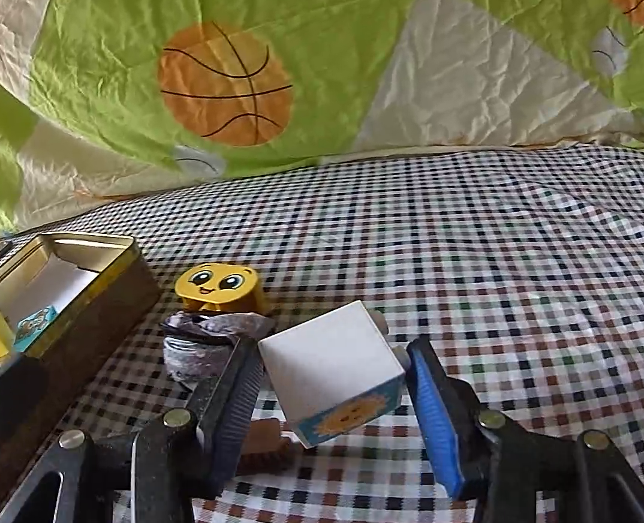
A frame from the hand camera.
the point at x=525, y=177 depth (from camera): 13.3 in
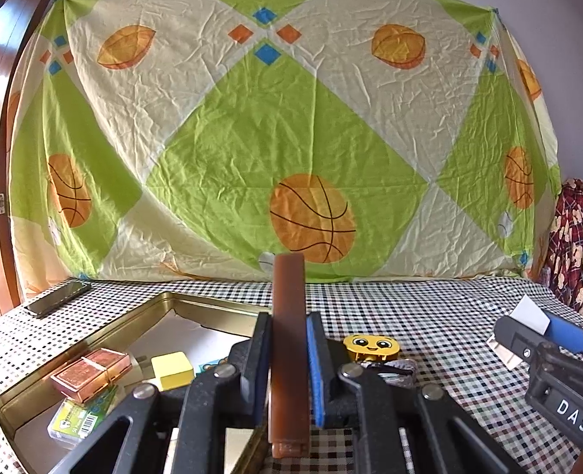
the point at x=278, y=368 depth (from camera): 3.8 in
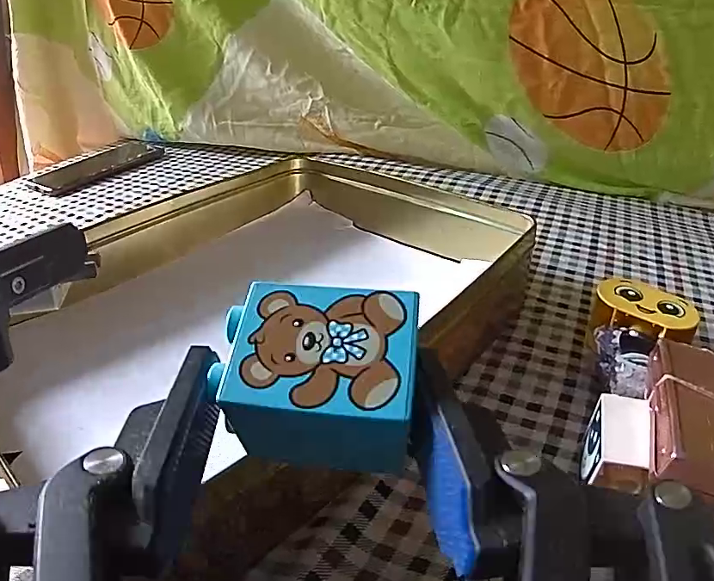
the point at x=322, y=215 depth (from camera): 15.5 in
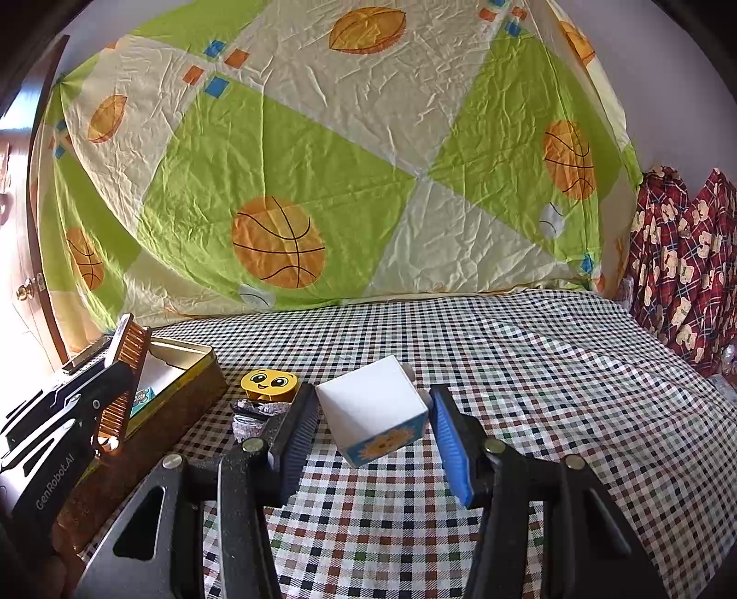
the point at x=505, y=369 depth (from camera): 11.1 in
